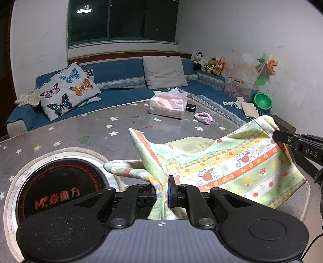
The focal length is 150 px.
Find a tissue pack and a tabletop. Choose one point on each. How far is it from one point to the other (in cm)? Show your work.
Tissue pack: pixel (168, 104), depth ≈ 49.5 cm
Tabletop: pixel (90, 129), depth ≈ 42.7 cm
Difference across the image ≈ 25.6 cm
Depth difference = 49.5 - 42.7 = 6.8 cm
Straight-line distance = √(difference across the image² + depth difference²) = √(25.6² + 6.8²) = 26.5 cm
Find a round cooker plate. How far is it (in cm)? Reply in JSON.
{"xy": [58, 185], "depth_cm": 25.6}
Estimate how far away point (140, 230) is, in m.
0.053
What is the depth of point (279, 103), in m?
1.370
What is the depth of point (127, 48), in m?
2.098
